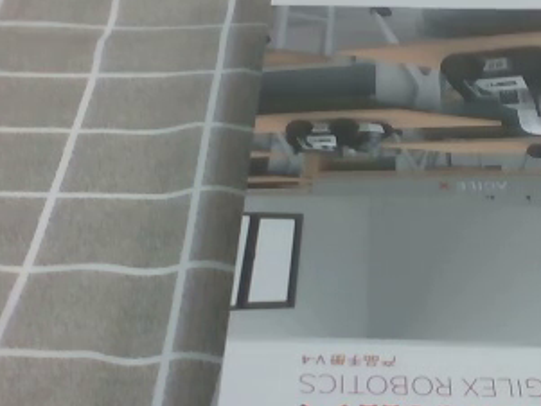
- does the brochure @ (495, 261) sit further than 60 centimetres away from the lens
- no
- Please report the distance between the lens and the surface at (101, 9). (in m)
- Around 0.479 metres.
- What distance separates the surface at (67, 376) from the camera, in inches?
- It's roughly 12.1 inches from the lens.
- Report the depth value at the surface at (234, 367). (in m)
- Its depth is about 0.276 metres.
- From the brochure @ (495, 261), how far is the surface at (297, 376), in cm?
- approx 7.0 centimetres
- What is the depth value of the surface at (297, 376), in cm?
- Approximately 27.2 centimetres.
